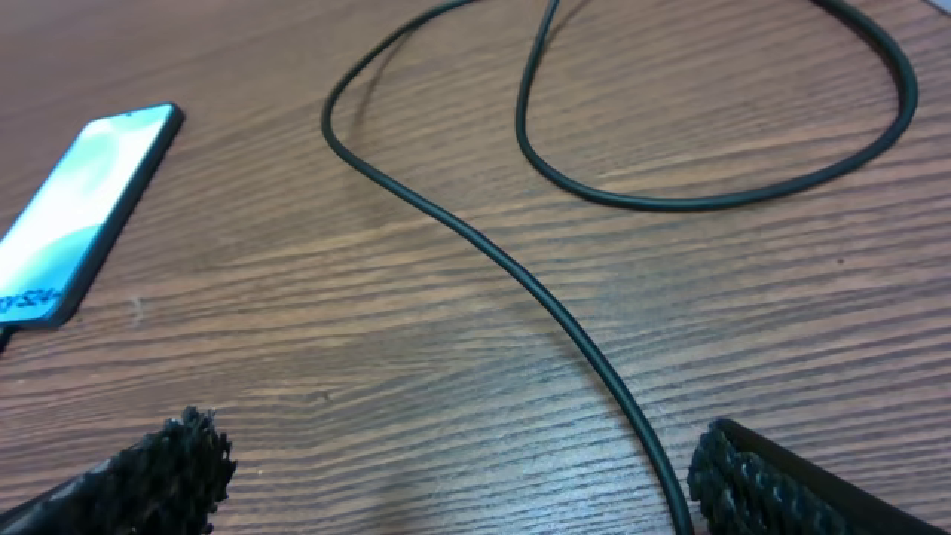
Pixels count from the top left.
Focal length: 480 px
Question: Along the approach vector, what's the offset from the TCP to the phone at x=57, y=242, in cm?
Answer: ~16.7 cm

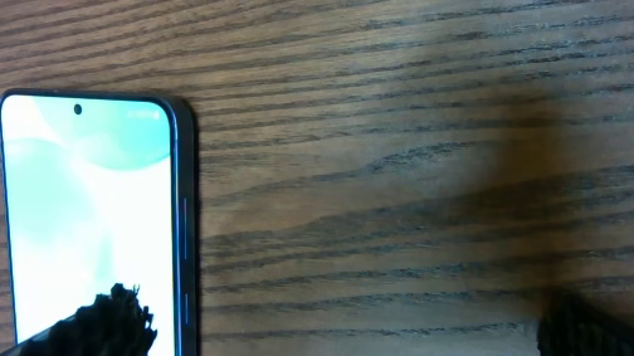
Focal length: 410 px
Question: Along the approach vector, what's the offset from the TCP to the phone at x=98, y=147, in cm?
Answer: ~4.3 cm

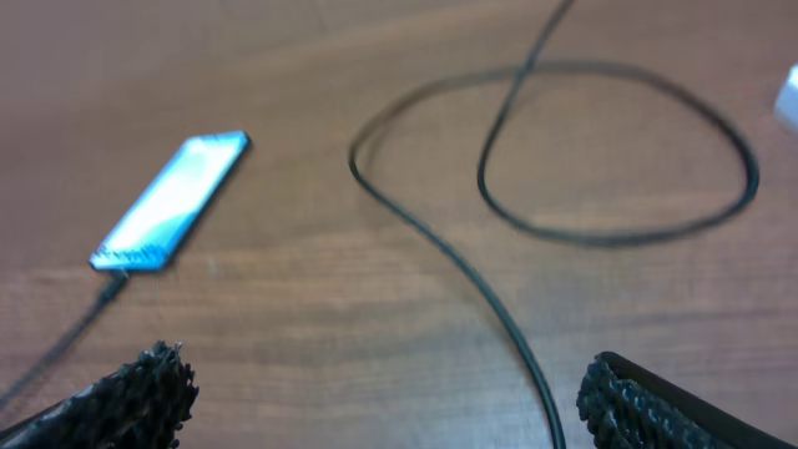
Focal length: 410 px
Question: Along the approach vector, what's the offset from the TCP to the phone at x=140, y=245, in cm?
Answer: ~20.5 cm

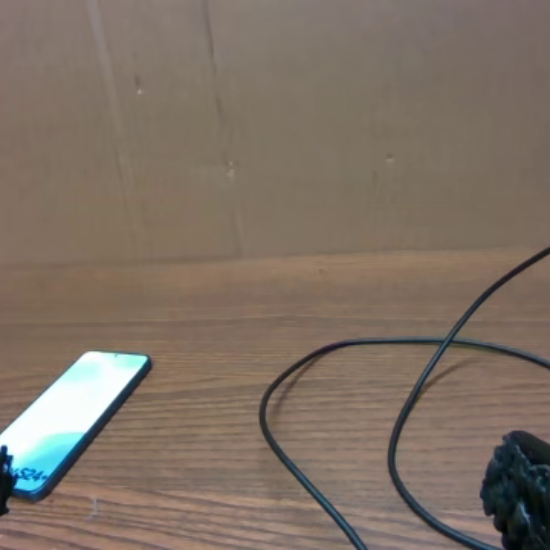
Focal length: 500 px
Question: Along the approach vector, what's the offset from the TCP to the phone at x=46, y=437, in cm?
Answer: ~21.8 cm

